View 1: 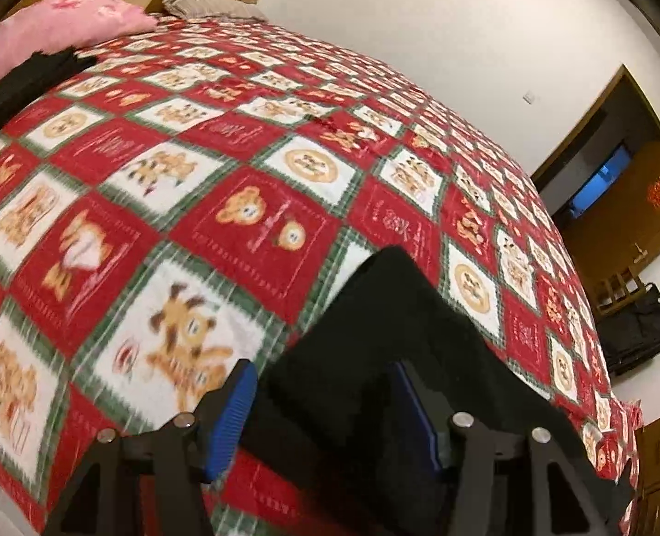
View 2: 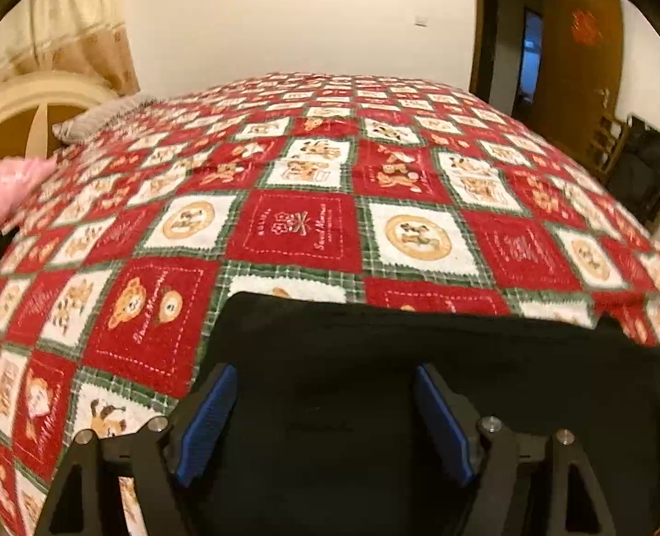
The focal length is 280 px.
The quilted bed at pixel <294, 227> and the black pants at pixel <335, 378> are 4.5 in apart.
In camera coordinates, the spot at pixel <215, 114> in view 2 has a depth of 20.5 in.
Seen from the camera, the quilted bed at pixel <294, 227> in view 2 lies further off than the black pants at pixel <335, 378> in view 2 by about 3.2 in.
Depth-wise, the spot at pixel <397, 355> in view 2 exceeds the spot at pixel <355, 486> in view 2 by 1.5 in.
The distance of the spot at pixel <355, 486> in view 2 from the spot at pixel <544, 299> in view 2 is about 6.4 in.
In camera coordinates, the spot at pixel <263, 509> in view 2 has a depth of 2.9 in.
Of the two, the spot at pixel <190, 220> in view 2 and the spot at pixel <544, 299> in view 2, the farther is the spot at pixel <190, 220> in view 2.
